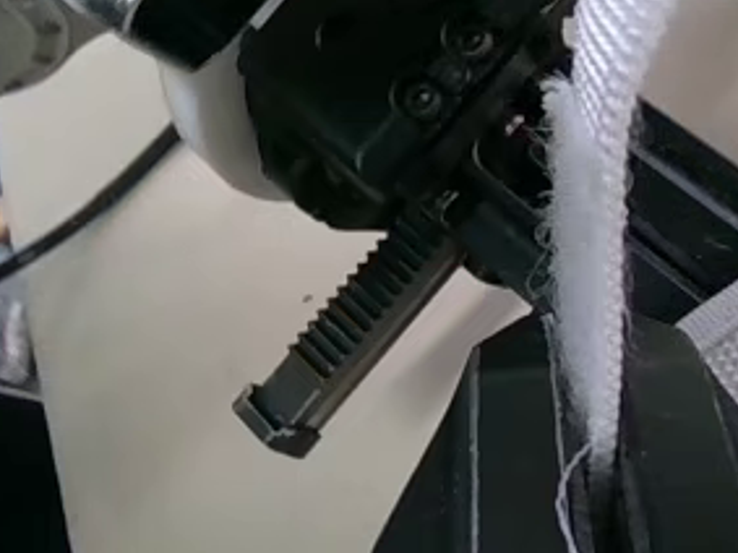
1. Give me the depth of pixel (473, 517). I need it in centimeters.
6.6 cm
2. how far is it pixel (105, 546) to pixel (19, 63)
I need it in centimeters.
11.0 cm
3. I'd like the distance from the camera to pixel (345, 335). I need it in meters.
0.157 m
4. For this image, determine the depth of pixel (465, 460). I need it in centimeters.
7.1 cm
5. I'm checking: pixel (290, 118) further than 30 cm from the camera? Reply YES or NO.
NO
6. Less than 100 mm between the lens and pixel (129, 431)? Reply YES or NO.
NO
